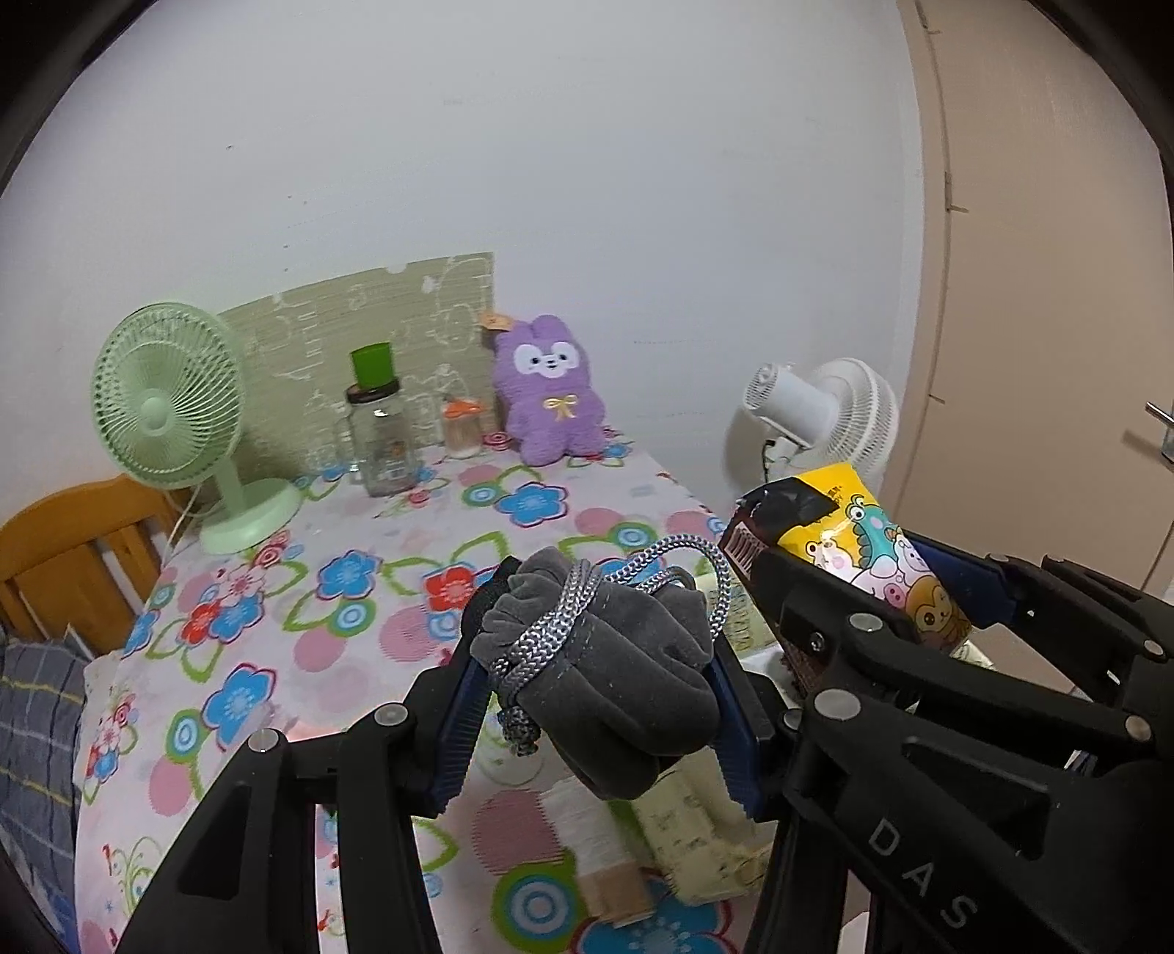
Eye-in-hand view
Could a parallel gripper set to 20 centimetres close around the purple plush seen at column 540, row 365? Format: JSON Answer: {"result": true}
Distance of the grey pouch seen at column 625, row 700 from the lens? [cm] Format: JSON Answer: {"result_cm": 8.5}
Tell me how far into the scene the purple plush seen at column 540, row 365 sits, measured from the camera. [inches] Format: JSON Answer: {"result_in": 23.1}
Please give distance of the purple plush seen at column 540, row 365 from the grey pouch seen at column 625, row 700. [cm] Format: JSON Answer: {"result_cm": 55.9}
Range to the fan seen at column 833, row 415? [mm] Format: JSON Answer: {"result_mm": 700}
